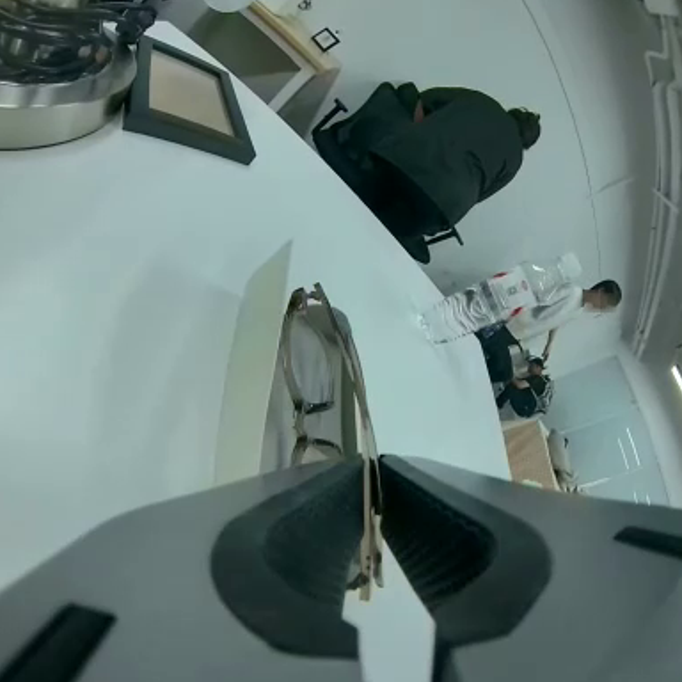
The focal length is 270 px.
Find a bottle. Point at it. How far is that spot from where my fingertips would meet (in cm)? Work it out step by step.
Where the fingertips would meet: pixel (386, 448), depth: about 11.0 cm
Bottle: pixel (521, 288), depth: about 31.0 cm
Ahead = object depth - fingertip depth = 31.0 - 11.0 = 20.0 cm
Right of the fingertips: about 18.5 cm
Down from the fingertips: about -10.0 cm
Straight-line distance = sqrt(ahead^2 + right^2 + down^2) = sqrt(20.0^2 + 18.5^2 + (-10.0)^2) = 29.0 cm
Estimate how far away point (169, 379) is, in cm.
10.3
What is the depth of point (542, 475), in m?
1.308
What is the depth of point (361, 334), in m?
0.252
